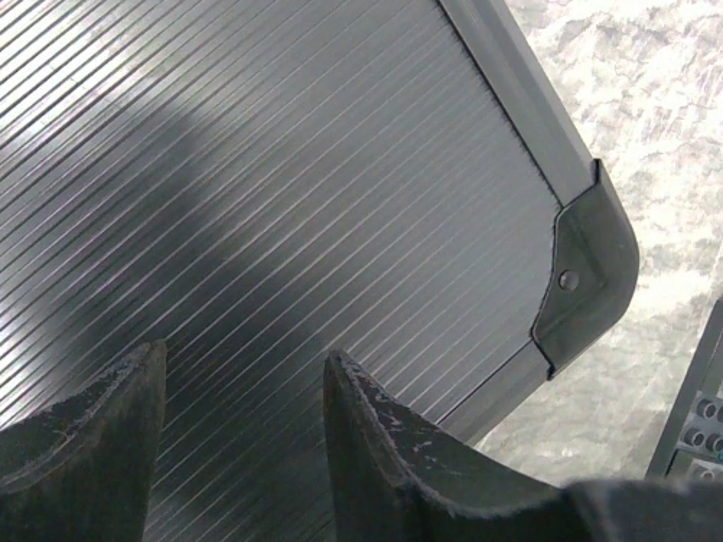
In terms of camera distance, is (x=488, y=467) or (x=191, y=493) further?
(x=191, y=493)

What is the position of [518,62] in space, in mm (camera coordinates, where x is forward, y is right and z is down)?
(166, 39, -53)

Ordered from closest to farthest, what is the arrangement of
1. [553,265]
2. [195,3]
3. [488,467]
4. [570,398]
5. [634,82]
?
[488,467] → [195,3] → [553,265] → [634,82] → [570,398]

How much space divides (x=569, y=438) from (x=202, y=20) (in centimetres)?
27.8

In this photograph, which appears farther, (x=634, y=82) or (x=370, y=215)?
(x=634, y=82)

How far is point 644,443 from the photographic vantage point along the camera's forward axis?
352 millimetres

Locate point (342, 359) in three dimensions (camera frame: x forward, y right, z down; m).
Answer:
(0.133, -0.004, 0.019)

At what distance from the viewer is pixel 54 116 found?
0.127 metres

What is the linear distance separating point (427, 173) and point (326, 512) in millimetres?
96

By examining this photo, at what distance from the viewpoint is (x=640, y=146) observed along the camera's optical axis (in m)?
0.315

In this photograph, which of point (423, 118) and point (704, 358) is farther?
point (704, 358)

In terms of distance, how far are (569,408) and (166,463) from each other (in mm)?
234

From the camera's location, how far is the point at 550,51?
28.7cm

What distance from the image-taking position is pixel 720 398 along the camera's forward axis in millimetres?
337

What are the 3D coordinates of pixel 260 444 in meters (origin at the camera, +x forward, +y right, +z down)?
(0.160, -0.026, 0.045)

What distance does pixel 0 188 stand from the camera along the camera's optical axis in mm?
125

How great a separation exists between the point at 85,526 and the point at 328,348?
0.283ft

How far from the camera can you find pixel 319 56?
0.484 feet

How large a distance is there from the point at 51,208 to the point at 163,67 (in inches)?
1.59

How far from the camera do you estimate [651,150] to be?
31.8cm

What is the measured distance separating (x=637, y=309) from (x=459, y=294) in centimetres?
19.4

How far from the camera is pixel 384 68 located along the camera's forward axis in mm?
154

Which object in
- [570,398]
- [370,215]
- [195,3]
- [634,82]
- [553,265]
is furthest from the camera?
[570,398]
